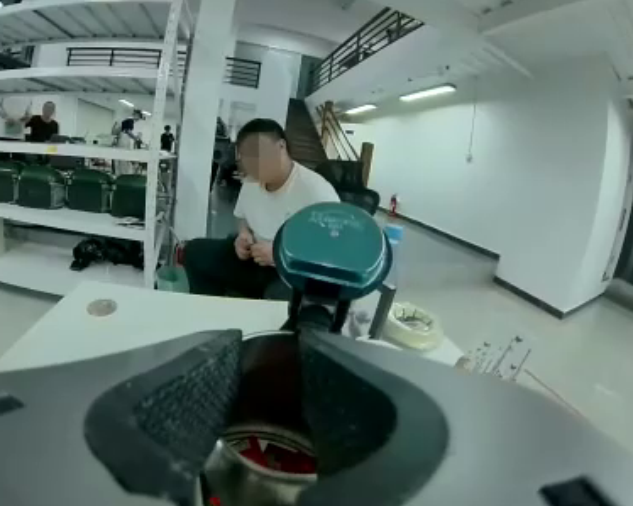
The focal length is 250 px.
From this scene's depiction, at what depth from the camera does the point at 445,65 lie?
9.796ft

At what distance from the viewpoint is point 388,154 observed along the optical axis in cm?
534.6

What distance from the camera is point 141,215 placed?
4.161 ft

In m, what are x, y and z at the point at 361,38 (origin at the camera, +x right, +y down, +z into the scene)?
(1.110, -4.363, 4.214)

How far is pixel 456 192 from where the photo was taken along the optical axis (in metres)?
3.852

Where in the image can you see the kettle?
(251, 481)

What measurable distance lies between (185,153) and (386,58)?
376.4 centimetres

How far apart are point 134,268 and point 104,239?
1.164ft

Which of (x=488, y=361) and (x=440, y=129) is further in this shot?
(x=440, y=129)

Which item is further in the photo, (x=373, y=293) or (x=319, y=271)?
(x=373, y=293)

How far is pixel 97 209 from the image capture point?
1.210m

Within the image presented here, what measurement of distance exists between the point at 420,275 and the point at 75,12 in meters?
4.023

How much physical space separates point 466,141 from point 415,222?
5.637 feet

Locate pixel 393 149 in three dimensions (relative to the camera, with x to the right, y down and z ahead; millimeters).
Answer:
(1714, -2164, 5202)

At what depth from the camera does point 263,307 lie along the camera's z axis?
55.4 cm

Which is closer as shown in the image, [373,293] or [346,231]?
[346,231]

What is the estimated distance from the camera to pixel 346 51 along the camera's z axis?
4618 mm

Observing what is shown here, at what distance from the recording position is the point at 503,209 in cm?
311.0
